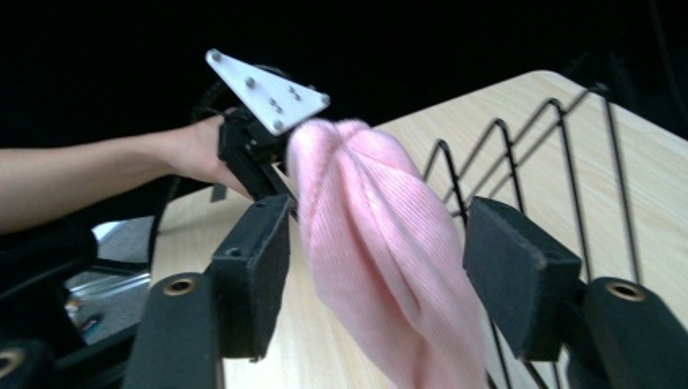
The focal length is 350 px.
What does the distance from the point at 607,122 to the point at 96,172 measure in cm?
57.9

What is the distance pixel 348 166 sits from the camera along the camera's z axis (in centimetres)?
14.9

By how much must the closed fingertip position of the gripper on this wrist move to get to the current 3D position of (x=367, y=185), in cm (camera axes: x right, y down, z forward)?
(0.1, -1.0, 3.4)

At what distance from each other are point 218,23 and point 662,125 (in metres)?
1.46

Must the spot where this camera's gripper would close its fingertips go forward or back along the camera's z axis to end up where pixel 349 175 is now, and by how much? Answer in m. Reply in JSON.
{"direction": "forward", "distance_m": 0.035}

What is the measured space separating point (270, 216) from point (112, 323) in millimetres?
1414

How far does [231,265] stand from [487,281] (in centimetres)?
6.4

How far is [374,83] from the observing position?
1.12m

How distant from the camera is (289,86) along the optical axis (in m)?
0.29

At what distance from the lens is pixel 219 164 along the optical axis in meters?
0.34

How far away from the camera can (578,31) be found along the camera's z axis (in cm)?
121.1

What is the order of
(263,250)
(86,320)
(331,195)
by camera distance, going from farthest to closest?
1. (86,320)
2. (331,195)
3. (263,250)

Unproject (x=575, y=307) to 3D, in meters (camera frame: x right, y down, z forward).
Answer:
(0.046, 0.022, 0.069)

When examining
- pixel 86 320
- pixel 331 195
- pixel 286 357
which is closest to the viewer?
pixel 331 195

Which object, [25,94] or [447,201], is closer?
[447,201]

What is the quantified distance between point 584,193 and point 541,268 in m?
0.35

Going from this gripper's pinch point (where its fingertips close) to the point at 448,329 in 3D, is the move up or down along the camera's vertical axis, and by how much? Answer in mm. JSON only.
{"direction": "down", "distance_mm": 51}

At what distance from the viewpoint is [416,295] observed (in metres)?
0.14

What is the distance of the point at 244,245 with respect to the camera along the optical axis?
0.08 metres

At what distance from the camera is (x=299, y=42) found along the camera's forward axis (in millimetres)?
975

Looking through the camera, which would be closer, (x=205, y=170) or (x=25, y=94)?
(x=205, y=170)

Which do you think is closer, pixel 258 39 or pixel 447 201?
pixel 447 201

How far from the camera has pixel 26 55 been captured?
0.82 m

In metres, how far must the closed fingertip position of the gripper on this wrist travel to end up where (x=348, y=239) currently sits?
0.04

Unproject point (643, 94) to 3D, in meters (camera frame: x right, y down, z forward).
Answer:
(1.040, -0.345, 1.214)

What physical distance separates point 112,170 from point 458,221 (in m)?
0.37

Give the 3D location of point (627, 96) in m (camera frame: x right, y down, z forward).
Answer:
(0.979, -0.338, 1.208)
